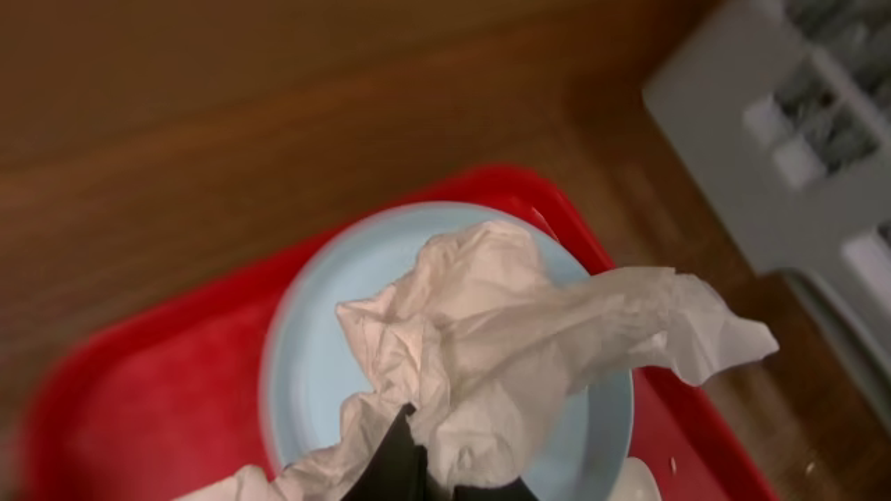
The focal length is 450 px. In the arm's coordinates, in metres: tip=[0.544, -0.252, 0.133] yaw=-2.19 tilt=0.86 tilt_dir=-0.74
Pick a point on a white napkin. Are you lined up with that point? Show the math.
White napkin: at (481, 341)
Going straight down, the gripper lands at: (401, 428)
Offset right in the picture ≈ 0.007 m
Offset up in the picture ≈ 0.015 m
Picture right, in the arm's axes = (cos(yaw), sin(yaw)) = (cos(-2.19), sin(-2.19)) = (-0.580, -0.814)
Picture up, in the arm's axes = (-sin(yaw), cos(yaw)) = (0.814, -0.580)
Move = offset right × picture right + offset up × picture up = 0.007 × (-0.580, -0.814) + 0.015 × (0.814, -0.580) = (0.008, -0.014) m
Goal = tip + move = (0.544, -0.252) + (0.008, -0.014) = (0.552, -0.266) m
Length of the move = √(0.008² + (-0.014)²) = 0.016 m
Lined up (within 0.02 m)? 0.016 < 0.02, so yes
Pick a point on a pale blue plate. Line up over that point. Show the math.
Pale blue plate: at (313, 376)
Going straight down, the gripper lands at: (401, 428)
Offset right in the picture ≈ -0.041 m
Offset up in the picture ≈ 0.022 m
Picture right, in the arm's axes = (cos(yaw), sin(yaw)) = (cos(-2.19), sin(-2.19)) = (-0.580, -0.814)
Picture up, in the arm's axes = (-sin(yaw), cos(yaw)) = (0.814, -0.580)
Move = offset right × picture right + offset up × picture up = -0.041 × (-0.580, -0.814) + 0.022 × (0.814, -0.580) = (0.042, 0.021) m
Goal = tip + move = (0.544, -0.252) + (0.042, 0.021) = (0.586, -0.231) m
Length of the move = √(0.042² + 0.021²) = 0.047 m
Lined up before the move (within 0.02 m)? 0.047 ≥ 0.02, so no
